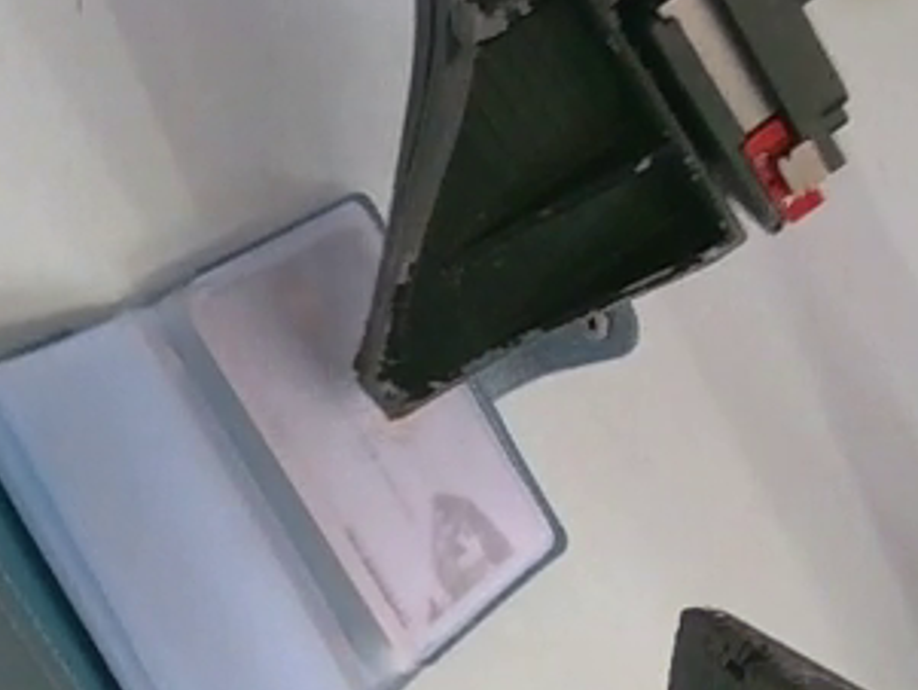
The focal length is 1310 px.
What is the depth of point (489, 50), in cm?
22.9
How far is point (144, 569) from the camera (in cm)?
24.0
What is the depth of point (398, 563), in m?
0.291
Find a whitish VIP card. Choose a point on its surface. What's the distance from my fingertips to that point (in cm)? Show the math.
Where the fingertips would meet: pixel (285, 644), depth ≈ 14.9 cm
Whitish VIP card: pixel (413, 490), depth ≈ 29.7 cm
Ahead = object depth - fingertip depth = 29.7 - 14.9 = 14.8 cm
Right of the fingertips ≈ 2.7 cm
Down from the fingertips ≈ -1.7 cm
Distance = √(ahead² + right² + down²) = √(14.8² + 2.7² + (-1.7)²) = 15.1 cm
